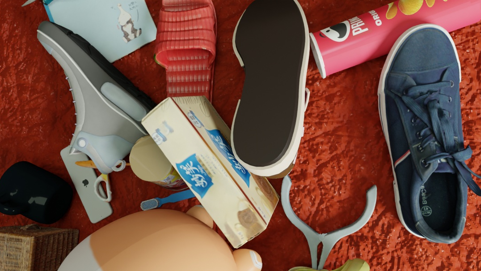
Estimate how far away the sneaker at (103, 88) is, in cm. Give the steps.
Edge pixels: (37, 33), (147, 134)
Physical size across the view: about 24.8 cm
Size in pixels = sqrt((147 - 37)^2 + (134 - 33)^2) = 149 px
Focal length: about 410 px
Depth = focal length * physical size / size in pixels = 410 * 24.8 / 149 = 68.2 cm
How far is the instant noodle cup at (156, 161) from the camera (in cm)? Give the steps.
Edge pixels: (139, 138), (178, 190)
Physical size across the view: about 10.1 cm
Size in pixels = sqrt((178 - 139)^2 + (190 - 138)^2) = 65 px
Depth = focal length * physical size / size in pixels = 410 * 10.1 / 65 = 63.7 cm
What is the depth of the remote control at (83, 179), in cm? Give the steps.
Edge pixels: (69, 145), (103, 219)
Physical size across the view: about 14.5 cm
Size in pixels = sqrt((103 - 69)^2 + (219 - 145)^2) = 81 px
Depth = focal length * physical size / size in pixels = 410 * 14.5 / 81 = 73.4 cm
